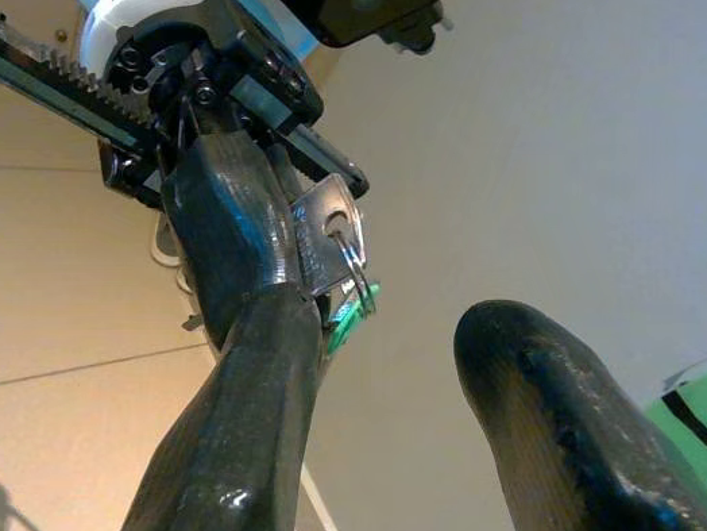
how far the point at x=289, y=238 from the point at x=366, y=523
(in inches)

34.3 inches.

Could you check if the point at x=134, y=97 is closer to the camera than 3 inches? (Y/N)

N.

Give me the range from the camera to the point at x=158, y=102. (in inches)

5.6 inches.

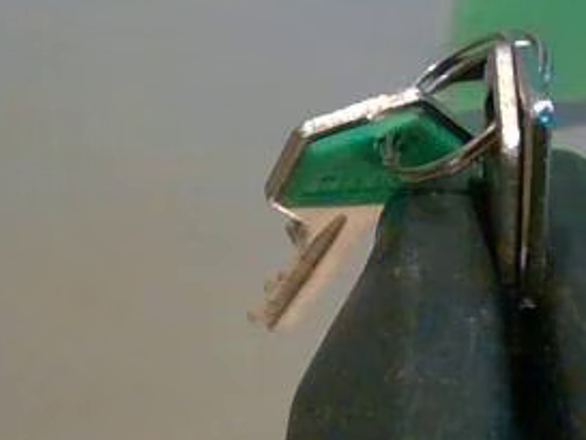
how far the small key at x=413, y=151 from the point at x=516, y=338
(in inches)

1.1 inches.

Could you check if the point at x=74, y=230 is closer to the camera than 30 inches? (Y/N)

Y.

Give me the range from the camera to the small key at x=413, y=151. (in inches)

3.7 inches.

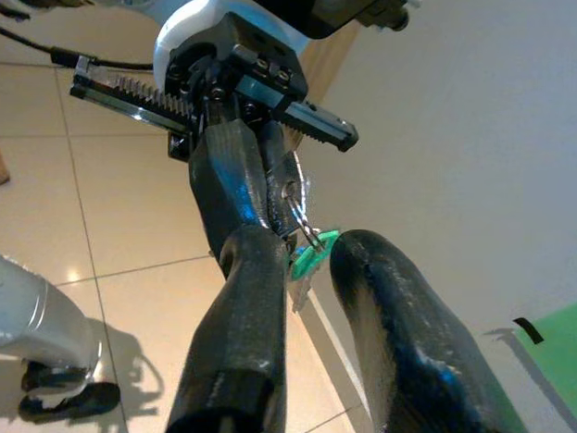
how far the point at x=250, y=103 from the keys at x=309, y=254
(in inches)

2.6 inches.

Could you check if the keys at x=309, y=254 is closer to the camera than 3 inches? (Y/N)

N.

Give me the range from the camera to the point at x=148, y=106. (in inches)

5.5 inches.

